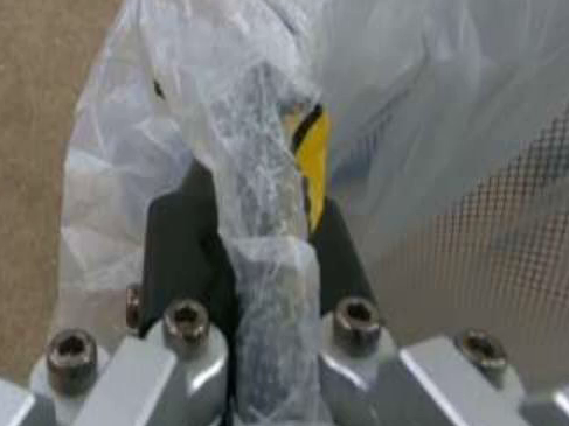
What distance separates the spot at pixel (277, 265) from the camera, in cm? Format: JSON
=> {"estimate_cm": 9.5}
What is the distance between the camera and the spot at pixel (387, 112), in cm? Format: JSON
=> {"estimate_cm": 17.1}
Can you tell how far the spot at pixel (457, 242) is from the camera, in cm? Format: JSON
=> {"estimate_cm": 24.3}
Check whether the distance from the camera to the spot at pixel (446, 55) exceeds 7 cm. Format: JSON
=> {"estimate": true}
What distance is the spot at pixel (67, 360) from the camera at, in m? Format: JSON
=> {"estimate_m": 0.086}
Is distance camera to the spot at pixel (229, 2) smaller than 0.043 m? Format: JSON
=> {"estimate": false}
